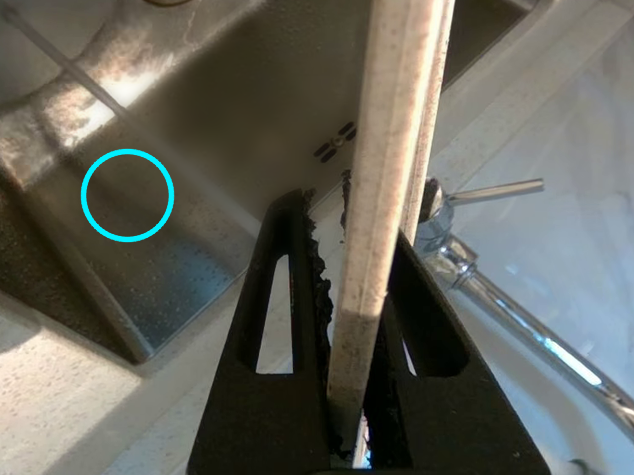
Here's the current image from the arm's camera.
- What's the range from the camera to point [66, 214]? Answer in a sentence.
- From the lens, point [66, 214] is about 0.45 m away.
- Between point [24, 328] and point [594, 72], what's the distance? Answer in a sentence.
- A straight line from point [24, 328] to point [594, 72] would be 0.64 m long.
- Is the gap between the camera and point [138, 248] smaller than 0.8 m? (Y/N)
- Y
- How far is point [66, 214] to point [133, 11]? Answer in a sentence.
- The Euclidean distance from point [66, 214] to point [133, 11] measures 0.18 m.
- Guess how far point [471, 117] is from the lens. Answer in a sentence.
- From the lens, point [471, 117] is about 0.57 m away.
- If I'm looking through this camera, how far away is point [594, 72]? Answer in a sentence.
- The scene depth at point [594, 72] is 0.63 m.
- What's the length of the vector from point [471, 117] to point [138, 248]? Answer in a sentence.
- The direct distance between point [471, 117] and point [138, 248] works out to 0.36 m.
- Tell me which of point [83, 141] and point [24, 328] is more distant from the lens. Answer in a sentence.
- Comparing point [24, 328] and point [83, 141], the more distant object is point [83, 141].
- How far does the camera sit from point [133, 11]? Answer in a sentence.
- As far as I can tell, point [133, 11] is 0.43 m from the camera.
